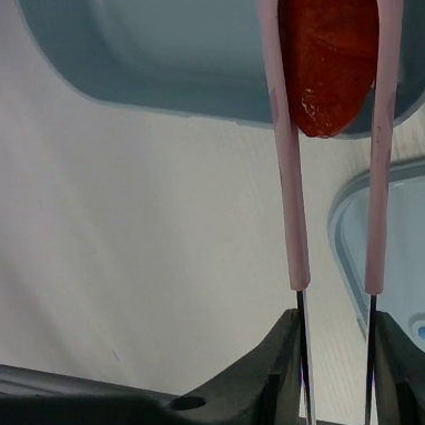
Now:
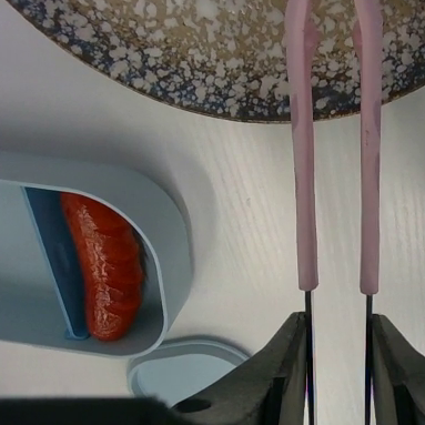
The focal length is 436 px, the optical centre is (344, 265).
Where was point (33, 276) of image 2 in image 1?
[237, 57]
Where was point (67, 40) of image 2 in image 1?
out of view
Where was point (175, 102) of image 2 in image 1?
out of view
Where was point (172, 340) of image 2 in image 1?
[401, 162]
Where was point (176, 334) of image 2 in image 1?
[410, 152]
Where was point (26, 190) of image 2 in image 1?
out of view
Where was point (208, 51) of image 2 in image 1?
out of view
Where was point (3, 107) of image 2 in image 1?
out of view
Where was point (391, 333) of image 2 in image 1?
on the gripper
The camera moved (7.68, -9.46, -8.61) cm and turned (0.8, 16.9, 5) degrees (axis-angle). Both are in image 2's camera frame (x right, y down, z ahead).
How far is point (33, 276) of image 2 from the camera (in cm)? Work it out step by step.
Match in image 1: (237, 57)
Lens distortion: small
Corrected for the turn = (237, 57) rotated by (-0.8, -16.9, -5) degrees = (66, 54)
Shift in y = 54 - 276 = -222 px
Pixels from centre = 54 - 265 = -211 px
Depth = (focal length × move down - pixels from centre × move ahead) / shift = (436 × (-9.46) - (-211) × (-8.61)) / (-222) = (-4124.56 - 1816.71) / (-222) = -5941.27 / (-222) = 26.8 cm
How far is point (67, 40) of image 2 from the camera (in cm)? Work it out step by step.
Match in image 1: out of view, so can't triangulate
Depth by eye ≈ 17.5 cm
